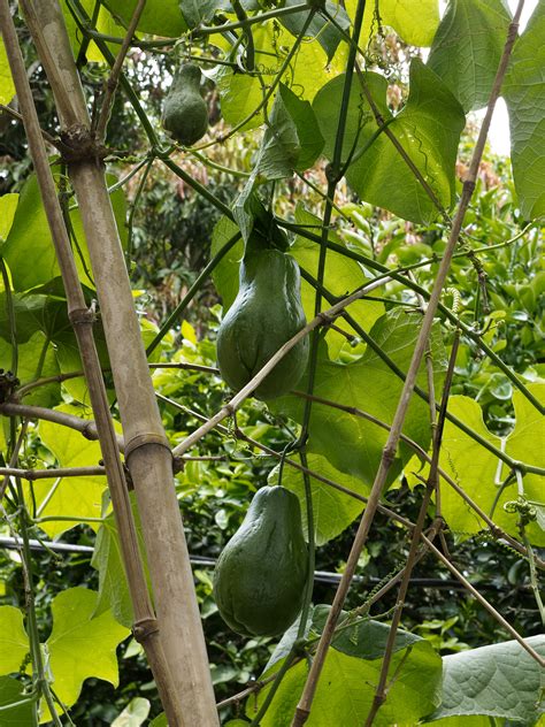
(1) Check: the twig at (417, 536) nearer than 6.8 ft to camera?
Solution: yes
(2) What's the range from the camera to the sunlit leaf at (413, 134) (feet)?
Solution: 4.9 ft
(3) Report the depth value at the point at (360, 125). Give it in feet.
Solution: 4.8 ft
